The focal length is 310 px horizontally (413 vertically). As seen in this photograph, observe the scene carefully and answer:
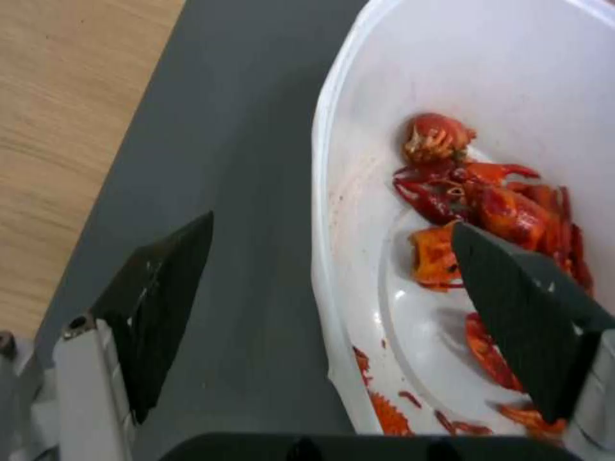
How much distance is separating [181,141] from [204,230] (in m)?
0.13

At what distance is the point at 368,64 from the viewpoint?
17.3 centimetres

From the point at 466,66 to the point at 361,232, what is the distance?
0.11 metres

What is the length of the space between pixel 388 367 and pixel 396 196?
8.6 cm

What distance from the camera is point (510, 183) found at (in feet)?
0.72

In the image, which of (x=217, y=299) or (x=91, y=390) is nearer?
(x=91, y=390)

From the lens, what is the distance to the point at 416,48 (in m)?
0.19

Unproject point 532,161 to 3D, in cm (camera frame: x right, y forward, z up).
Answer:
(15.5, 21.2, 3.6)

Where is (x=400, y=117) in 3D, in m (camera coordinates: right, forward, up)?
(0.064, 0.213, 0.059)

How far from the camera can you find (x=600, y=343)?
7.2cm

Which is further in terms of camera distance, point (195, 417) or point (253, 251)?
point (253, 251)

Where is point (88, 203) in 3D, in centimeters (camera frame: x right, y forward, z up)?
(-14.6, 20.4, 1.4)

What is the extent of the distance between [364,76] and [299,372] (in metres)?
0.14

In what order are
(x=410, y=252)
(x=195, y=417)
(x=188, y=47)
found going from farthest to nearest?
(x=188, y=47) > (x=410, y=252) > (x=195, y=417)

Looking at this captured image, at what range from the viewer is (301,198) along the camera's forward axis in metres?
0.23

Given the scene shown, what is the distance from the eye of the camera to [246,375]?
7.42 inches

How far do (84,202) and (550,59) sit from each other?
0.30 metres

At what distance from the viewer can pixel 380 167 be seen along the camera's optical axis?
217 millimetres

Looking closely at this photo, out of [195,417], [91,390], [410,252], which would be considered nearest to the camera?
[91,390]

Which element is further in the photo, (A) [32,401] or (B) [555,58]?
(B) [555,58]

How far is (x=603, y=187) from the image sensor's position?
0.19 m

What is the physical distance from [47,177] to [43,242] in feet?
0.12

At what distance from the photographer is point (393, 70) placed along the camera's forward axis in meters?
0.19
